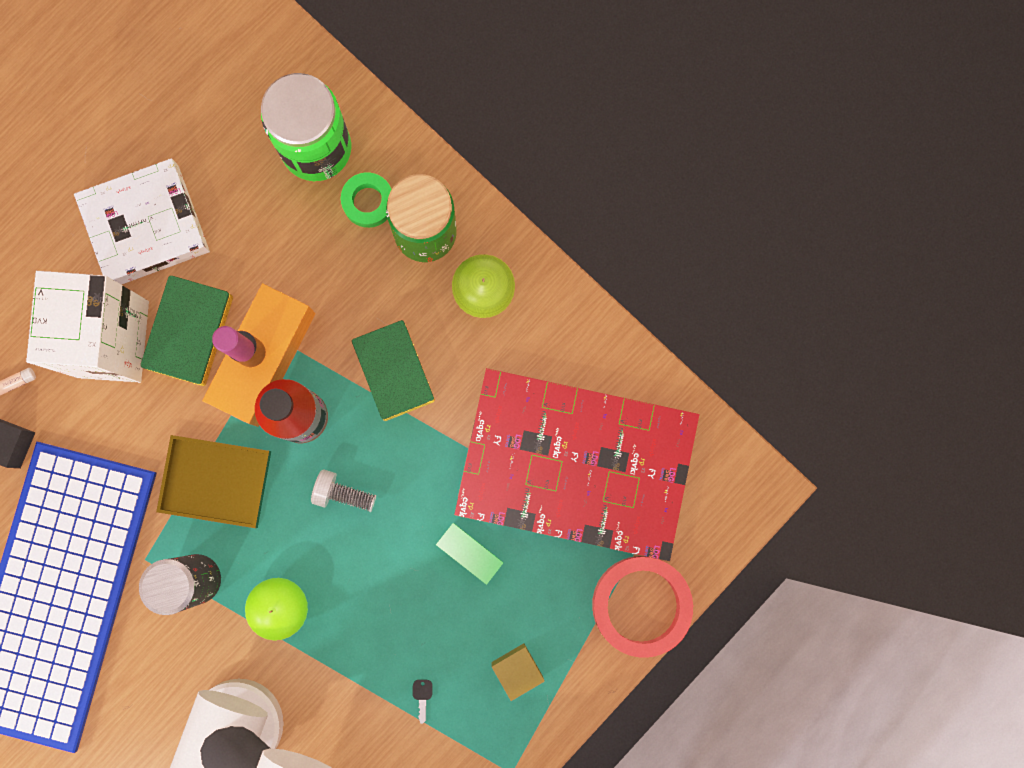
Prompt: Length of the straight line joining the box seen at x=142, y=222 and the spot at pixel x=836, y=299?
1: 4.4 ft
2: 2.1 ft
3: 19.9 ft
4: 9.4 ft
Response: 1: 4.4 ft

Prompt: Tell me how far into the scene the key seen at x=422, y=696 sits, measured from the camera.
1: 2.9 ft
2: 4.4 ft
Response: 2: 4.4 ft

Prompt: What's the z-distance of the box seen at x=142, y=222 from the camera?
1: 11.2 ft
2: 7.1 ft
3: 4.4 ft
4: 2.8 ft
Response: 3: 4.4 ft

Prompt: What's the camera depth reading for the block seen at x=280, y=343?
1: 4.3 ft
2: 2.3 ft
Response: 1: 4.3 ft

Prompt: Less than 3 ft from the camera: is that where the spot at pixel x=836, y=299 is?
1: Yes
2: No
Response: 2: No

